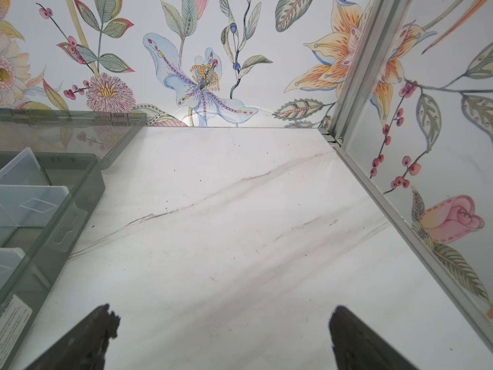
What lateral offset do the fingertips have to make up to be aligned with the box at (55, 250)?
(A) right by 5.4 inches
(B) left by 5.4 inches
(B)
Find the left/right offset of the white label at (1, 334) relative to the tips of the gripper.
(A) left by 5.4 inches
(B) right by 5.4 inches
(A)
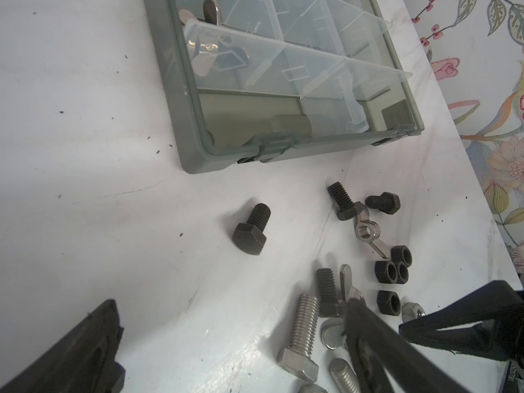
What lateral offset do the fingertips have to make up to be aligned with the lone black screw at (251, 229)?
Right by 0.6 inches
